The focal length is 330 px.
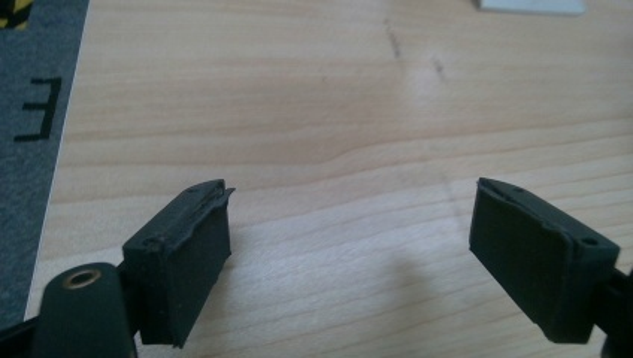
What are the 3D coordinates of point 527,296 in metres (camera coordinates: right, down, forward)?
(0.047, 0.026, 0.073)

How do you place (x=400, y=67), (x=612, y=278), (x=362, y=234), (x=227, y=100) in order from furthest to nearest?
1. (x=400, y=67)
2. (x=227, y=100)
3. (x=362, y=234)
4. (x=612, y=278)

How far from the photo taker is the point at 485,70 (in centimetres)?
17.6

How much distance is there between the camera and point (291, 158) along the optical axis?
0.133 metres

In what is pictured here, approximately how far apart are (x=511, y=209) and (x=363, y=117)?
84 mm

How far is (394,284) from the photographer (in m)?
0.114

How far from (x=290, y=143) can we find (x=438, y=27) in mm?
122

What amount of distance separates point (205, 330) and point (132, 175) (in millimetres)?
63

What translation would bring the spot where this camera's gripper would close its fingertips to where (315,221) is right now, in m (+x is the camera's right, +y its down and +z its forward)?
(-0.010, 0.008, 0.008)

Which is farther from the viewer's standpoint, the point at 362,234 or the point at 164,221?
the point at 362,234

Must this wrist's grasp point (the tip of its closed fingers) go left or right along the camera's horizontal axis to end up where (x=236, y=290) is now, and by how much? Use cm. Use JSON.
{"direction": "left", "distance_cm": 3.6}

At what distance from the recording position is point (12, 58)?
862mm

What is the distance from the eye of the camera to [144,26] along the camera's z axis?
157 mm

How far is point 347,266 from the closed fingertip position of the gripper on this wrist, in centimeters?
2.4

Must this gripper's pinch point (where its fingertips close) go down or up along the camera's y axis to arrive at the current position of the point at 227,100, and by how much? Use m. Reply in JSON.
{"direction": "up", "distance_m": 0.042}

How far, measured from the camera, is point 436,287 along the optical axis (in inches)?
4.57

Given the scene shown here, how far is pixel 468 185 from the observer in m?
0.139

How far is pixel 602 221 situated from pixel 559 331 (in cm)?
10.6

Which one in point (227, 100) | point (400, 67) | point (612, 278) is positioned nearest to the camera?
point (612, 278)

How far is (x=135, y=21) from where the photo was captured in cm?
15.8

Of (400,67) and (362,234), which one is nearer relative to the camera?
(362,234)

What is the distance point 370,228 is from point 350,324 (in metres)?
0.035

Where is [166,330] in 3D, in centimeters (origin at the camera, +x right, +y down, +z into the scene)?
(-3.0, 3.0, 6.3)

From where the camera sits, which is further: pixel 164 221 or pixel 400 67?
pixel 400 67

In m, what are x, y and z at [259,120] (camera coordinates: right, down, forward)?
(-0.025, -0.025, 0.140)

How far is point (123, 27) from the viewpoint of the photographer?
6.09 inches

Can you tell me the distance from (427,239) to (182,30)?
0.150 metres
